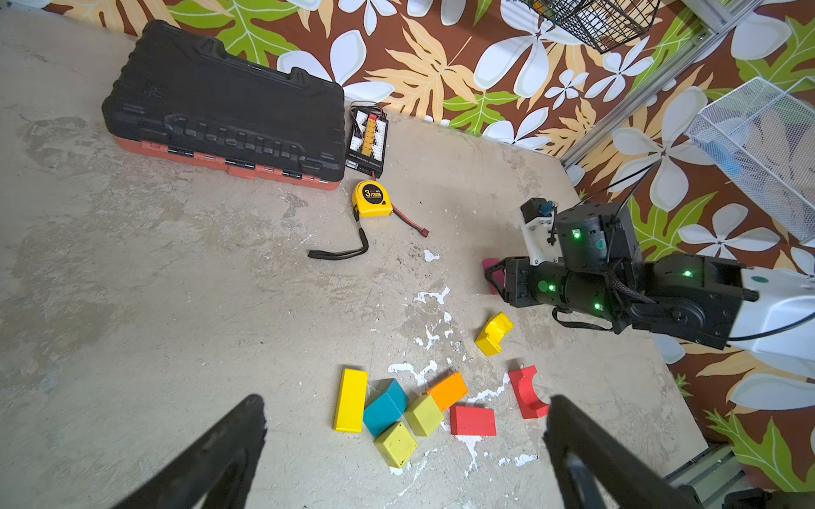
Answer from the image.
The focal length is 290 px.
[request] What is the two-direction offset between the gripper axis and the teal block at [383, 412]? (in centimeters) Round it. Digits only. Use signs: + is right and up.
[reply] -2, -21
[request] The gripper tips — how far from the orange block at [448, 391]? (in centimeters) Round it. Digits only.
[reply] 30
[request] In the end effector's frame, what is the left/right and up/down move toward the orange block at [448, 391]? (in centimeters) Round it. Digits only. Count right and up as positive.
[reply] 6, -23
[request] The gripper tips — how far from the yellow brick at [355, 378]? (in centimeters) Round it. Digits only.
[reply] 25
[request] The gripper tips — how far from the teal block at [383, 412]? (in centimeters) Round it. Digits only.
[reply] 25
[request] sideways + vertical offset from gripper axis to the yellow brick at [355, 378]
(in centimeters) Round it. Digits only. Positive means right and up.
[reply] -6, -18
